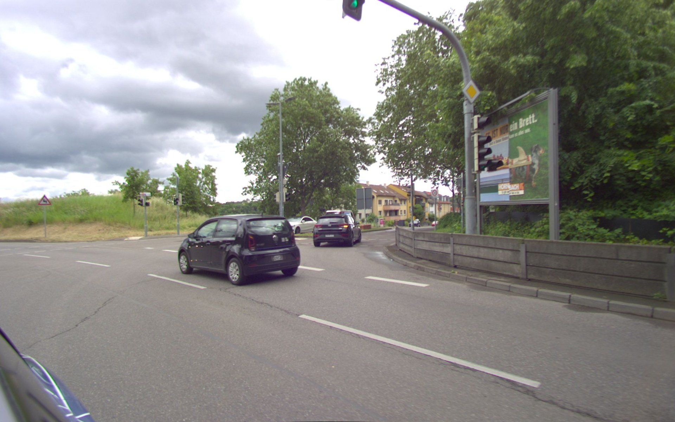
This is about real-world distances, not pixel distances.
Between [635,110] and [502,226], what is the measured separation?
4.58 metres

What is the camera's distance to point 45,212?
3108 centimetres

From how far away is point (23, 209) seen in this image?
105 ft

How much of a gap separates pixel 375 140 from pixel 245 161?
65.0 feet

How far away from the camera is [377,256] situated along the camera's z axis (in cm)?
1154

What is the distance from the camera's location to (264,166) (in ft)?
139

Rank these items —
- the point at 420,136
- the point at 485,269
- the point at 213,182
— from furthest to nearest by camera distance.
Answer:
1. the point at 213,182
2. the point at 420,136
3. the point at 485,269

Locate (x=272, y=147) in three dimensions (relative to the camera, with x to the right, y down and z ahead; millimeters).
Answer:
(-6713, -6812, 39194)

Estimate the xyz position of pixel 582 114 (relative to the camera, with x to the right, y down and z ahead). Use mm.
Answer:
(8064, -2986, 11287)

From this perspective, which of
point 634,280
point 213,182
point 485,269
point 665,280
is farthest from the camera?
point 213,182

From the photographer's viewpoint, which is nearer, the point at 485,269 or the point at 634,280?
the point at 634,280

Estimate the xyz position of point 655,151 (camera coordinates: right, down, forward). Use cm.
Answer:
(857, -149, 929)

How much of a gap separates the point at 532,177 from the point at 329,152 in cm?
3060

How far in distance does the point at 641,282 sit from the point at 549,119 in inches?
194

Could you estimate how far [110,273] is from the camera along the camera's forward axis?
9139mm

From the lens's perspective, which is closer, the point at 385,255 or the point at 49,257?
the point at 385,255

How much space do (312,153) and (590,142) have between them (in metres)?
29.9

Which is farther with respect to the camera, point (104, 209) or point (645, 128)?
point (104, 209)

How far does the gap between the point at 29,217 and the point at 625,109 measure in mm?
40688

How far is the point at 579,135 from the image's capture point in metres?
10.6

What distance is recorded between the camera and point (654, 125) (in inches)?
401

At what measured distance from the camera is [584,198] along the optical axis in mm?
10669

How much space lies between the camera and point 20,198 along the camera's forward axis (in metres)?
34.1
